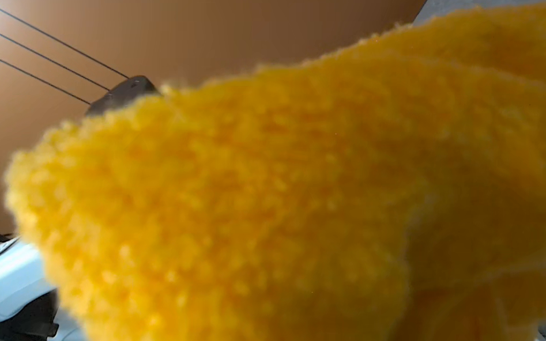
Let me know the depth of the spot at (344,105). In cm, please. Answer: 5.4
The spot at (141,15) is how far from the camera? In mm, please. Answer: 654
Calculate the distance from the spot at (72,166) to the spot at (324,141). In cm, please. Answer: 3.4
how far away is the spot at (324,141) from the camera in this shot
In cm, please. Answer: 5.3
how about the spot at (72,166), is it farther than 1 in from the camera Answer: yes
